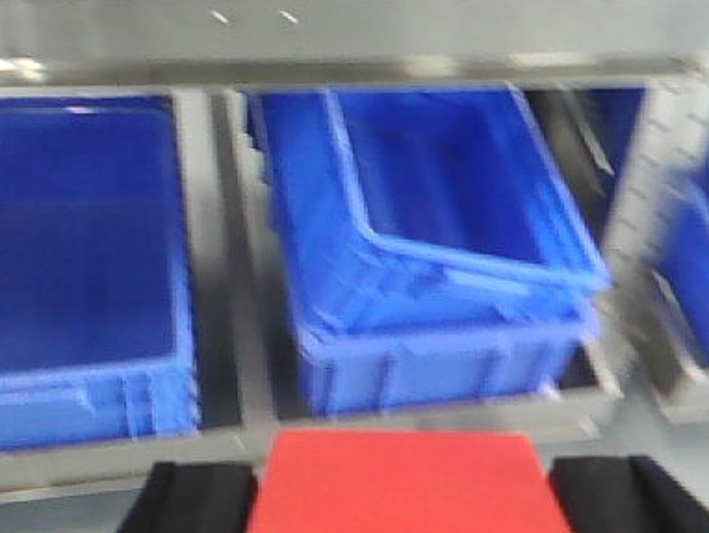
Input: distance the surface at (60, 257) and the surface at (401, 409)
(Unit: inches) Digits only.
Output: 19.8
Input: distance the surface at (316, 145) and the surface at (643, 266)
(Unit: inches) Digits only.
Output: 19.6
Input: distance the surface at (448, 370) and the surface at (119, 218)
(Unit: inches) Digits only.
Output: 20.8
